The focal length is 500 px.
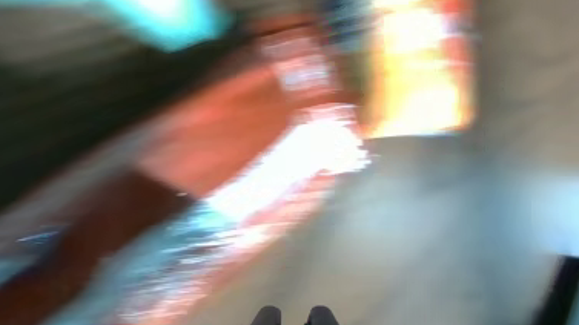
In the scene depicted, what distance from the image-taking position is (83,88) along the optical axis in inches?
4.05

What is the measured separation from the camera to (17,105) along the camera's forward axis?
9.3 cm

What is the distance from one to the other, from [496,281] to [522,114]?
0.113m

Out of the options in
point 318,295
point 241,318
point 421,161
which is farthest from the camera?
point 421,161

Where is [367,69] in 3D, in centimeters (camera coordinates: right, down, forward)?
(2.4, -2.8, 15.1)

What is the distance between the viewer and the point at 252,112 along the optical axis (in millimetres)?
122

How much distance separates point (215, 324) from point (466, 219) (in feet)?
0.557

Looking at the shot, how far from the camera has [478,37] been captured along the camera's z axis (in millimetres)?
269

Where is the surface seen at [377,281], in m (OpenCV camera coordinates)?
(0.034, 0.046, 0.193)

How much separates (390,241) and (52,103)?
141mm

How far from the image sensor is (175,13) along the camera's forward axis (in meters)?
0.120

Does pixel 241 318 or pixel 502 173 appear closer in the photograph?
pixel 241 318

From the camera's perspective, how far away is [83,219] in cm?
10.2

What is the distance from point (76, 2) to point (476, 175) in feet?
0.739

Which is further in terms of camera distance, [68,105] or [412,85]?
[412,85]

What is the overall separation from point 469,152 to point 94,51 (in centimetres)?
20.8

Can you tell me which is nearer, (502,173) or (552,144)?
(502,173)

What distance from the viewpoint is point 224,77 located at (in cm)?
12.2

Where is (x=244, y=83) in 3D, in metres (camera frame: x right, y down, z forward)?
(-0.011, -0.019, 0.121)

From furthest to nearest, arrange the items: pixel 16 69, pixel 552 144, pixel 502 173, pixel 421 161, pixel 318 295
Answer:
pixel 552 144 > pixel 502 173 > pixel 421 161 > pixel 318 295 > pixel 16 69

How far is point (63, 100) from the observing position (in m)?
0.100

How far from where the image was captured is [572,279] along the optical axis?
1.296 ft
